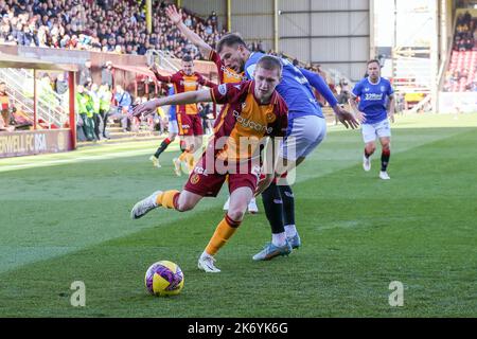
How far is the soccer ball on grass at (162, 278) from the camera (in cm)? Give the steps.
Endpoints: (144, 278), (184, 278)
Actual size ≈ 30.5 cm
Apparent size = 184 - 144 = 40 px
Focal length ≈ 970 px
Depth = focal length · actual size / apparent size = 970 · 30.5 / 40 = 739.6 cm
